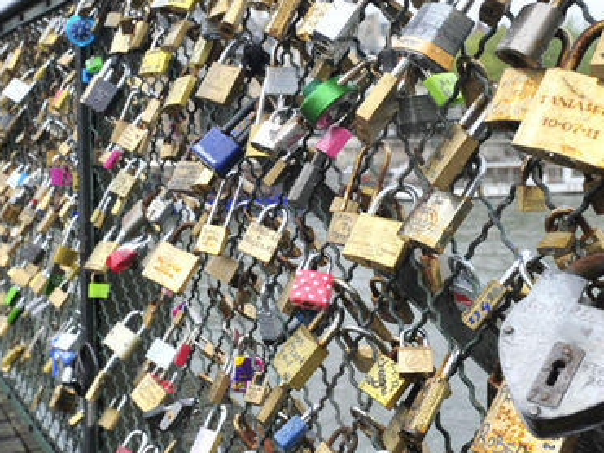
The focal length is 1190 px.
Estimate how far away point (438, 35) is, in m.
0.64
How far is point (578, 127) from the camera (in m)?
0.53
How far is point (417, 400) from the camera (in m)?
0.70
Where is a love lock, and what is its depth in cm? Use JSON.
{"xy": [575, 354], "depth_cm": 54.5}
